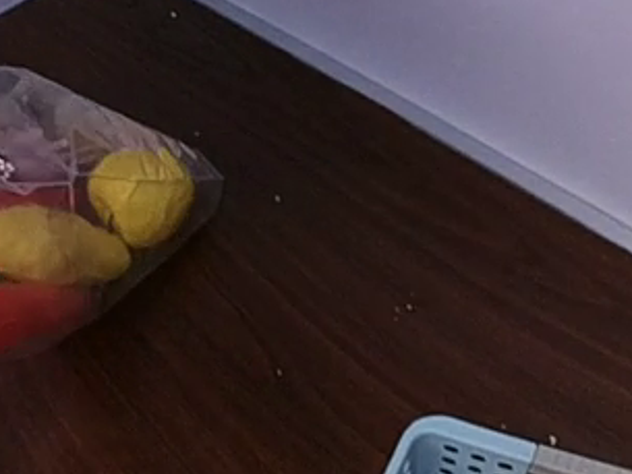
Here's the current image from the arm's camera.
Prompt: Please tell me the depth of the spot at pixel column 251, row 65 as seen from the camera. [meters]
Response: The spot at pixel column 251, row 65 sits about 0.675m away.

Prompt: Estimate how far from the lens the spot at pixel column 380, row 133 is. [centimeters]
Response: Roughly 59.9cm.

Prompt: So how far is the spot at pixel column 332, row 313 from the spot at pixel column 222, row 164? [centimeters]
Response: About 17.8cm, straight-line.

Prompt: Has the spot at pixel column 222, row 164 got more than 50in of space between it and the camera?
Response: No.

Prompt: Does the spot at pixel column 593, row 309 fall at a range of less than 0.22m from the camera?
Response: No.

